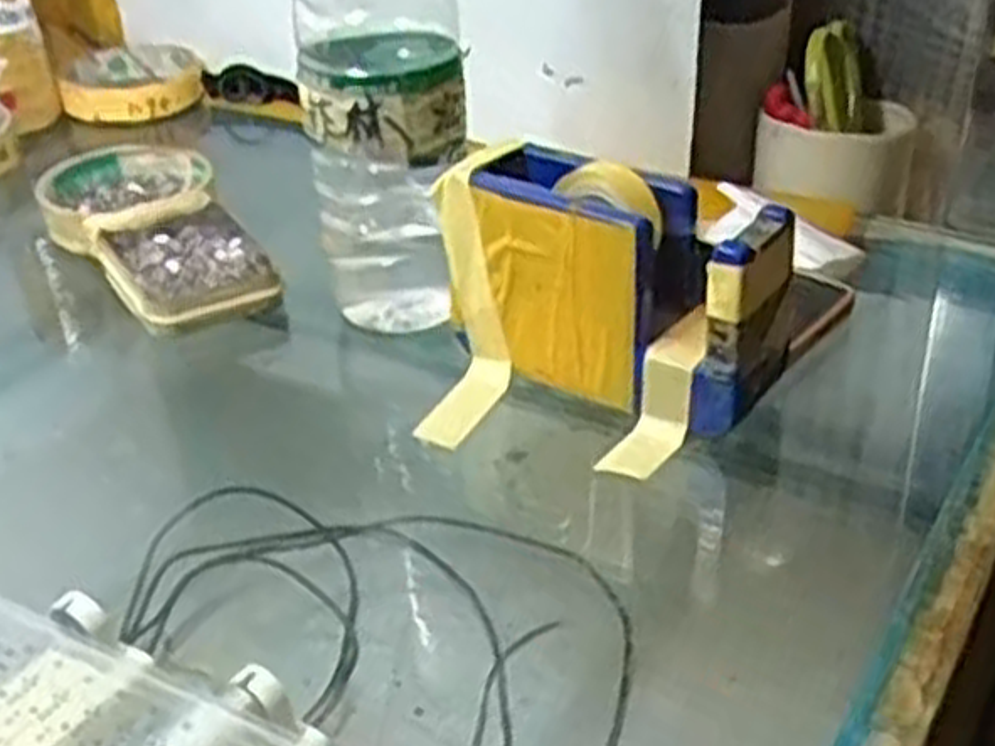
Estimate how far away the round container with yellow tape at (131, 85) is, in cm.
77.5
